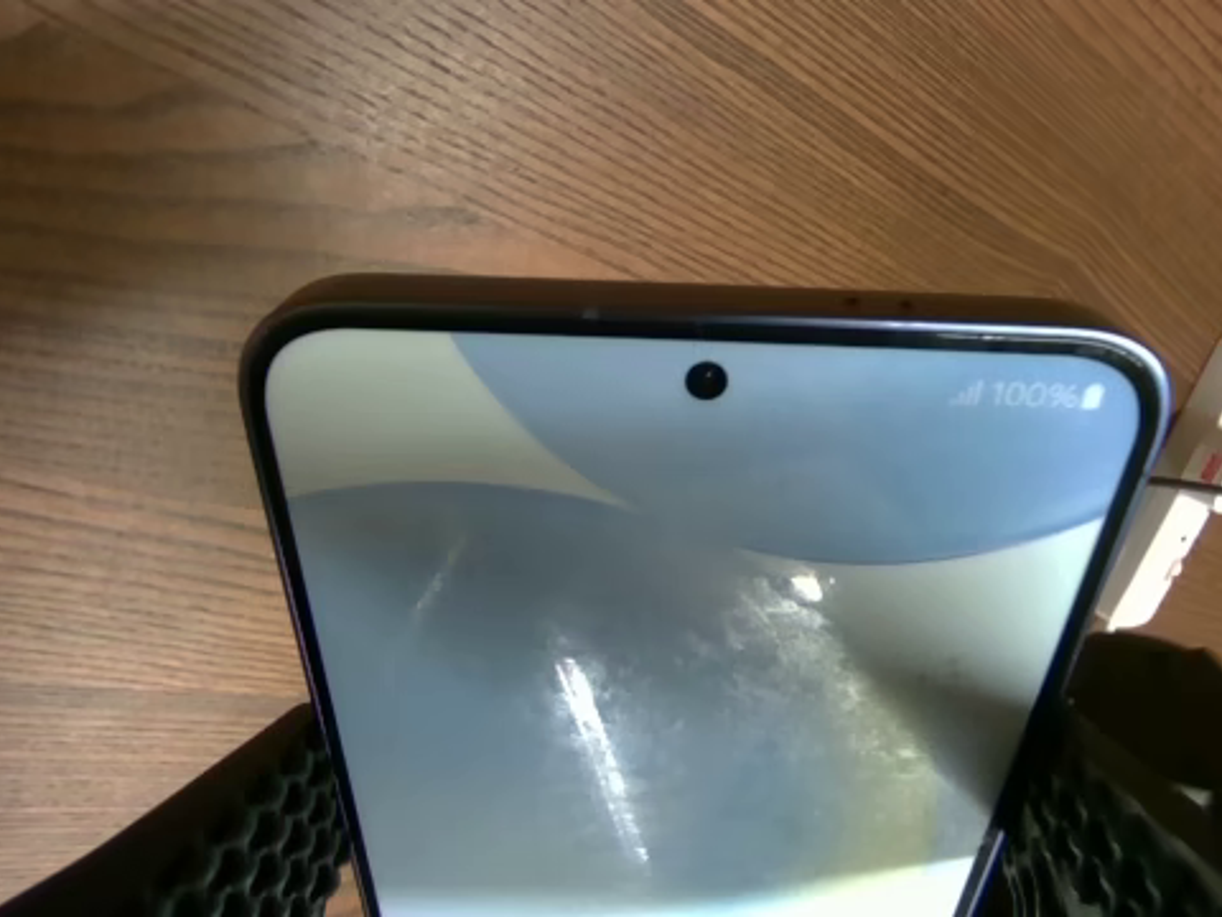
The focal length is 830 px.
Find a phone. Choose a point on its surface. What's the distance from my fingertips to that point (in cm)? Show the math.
Where the fingertips would meet: pixel (647, 753), depth: about 9.5 cm
Phone: pixel (698, 526), depth: about 7.0 cm
Forward = object depth - fingertip depth = 7.0 - 9.5 = -2.5 cm
Right of the fingertips: about 0.5 cm
Down from the fingertips: about -2.8 cm
Straight-line distance = sqrt(forward^2 + right^2 + down^2) = sqrt((-2.5)^2 + 0.5^2 + (-2.8)^2) = 3.8 cm
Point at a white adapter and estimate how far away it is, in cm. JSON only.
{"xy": [1215, 454], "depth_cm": 52.0}
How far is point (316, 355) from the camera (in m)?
0.06
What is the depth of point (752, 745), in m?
0.08
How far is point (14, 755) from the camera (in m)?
0.27
